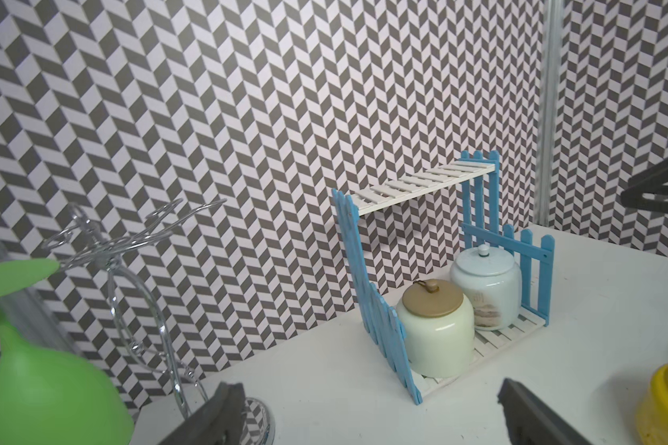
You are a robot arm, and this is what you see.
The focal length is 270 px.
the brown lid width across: 5.8 centimeters
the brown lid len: 9.4 centimeters
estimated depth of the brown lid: 42.5 centimeters
